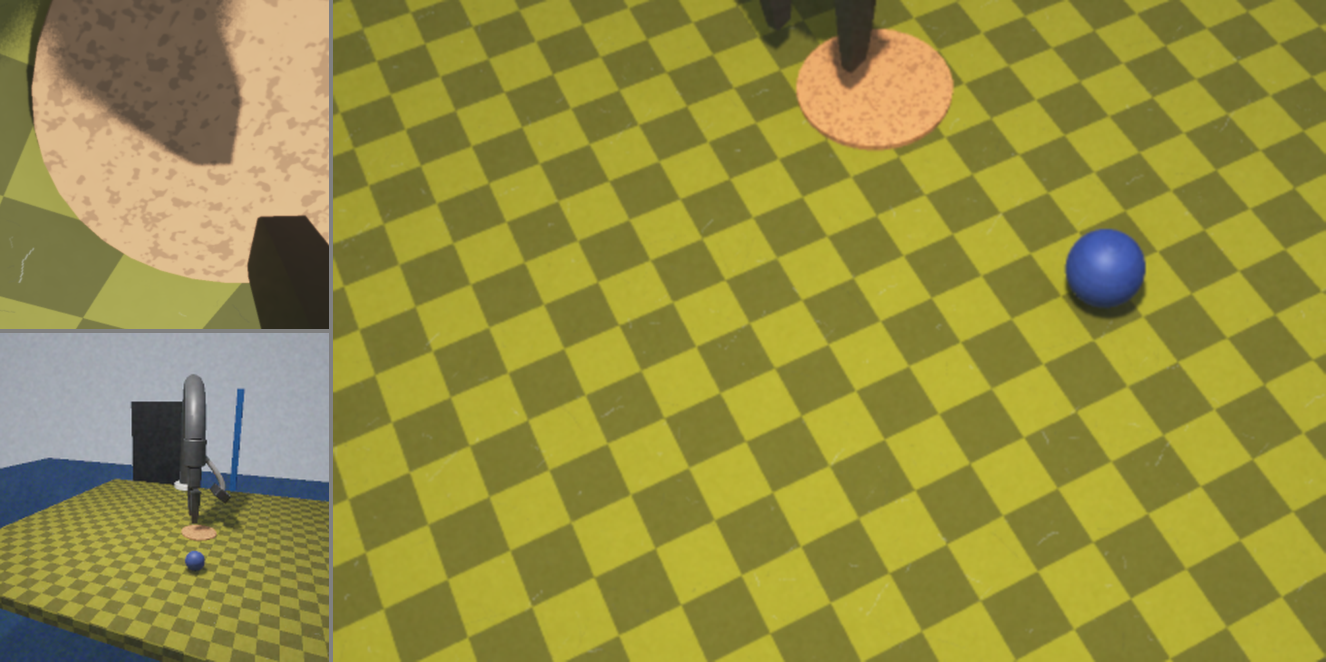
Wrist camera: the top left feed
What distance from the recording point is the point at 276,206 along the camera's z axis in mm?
113

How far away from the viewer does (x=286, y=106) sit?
0.327ft

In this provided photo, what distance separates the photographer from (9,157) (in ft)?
0.341

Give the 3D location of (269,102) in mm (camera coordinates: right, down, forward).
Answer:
(18, -11, 99)

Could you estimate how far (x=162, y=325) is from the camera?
5.49 inches

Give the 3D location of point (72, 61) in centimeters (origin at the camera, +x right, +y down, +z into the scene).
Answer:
(-1.5, -1.7, 8.9)

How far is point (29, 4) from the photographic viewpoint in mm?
87

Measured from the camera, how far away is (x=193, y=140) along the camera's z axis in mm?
102

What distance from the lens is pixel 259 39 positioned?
0.299ft

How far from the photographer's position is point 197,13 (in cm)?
8.7

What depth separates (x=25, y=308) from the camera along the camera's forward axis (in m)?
0.130
